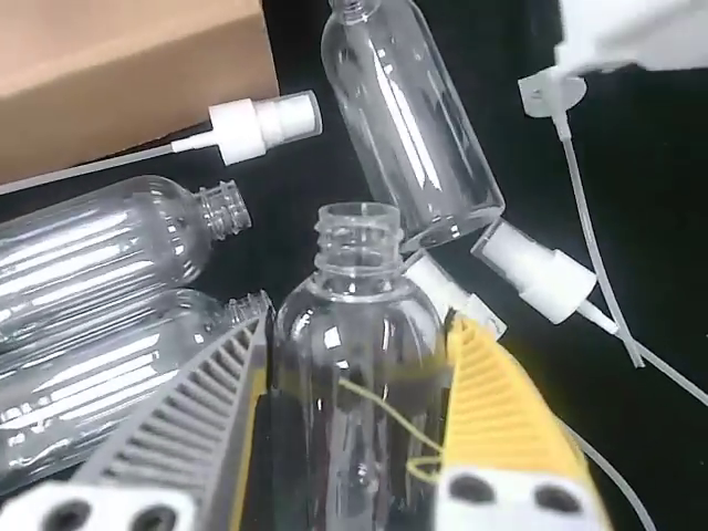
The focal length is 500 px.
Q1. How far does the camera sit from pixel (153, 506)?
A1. 7.2 cm

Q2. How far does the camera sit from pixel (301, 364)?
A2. 11.5 cm

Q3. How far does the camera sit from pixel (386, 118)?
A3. 17.6 cm

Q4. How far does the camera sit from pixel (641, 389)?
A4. 18.7 cm

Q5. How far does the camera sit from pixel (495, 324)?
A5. 18.5 cm

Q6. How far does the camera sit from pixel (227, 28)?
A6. 15.4 cm

